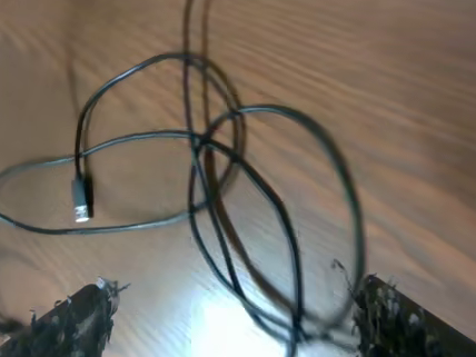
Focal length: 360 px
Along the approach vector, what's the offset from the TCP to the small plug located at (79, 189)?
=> ~0.233 m
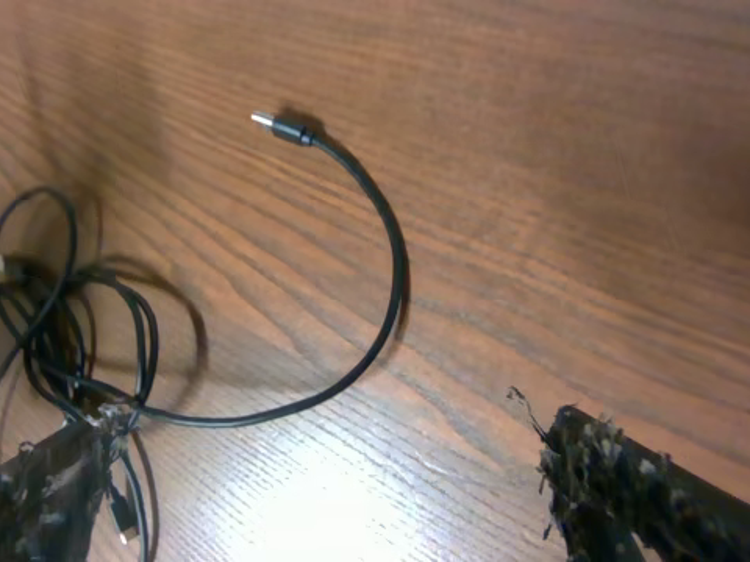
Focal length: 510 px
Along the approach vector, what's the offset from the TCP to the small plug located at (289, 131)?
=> ~0.211 m
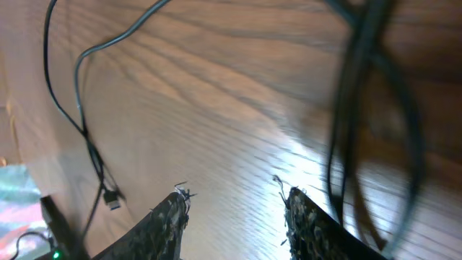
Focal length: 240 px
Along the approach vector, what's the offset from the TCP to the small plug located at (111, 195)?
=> ~0.156 m
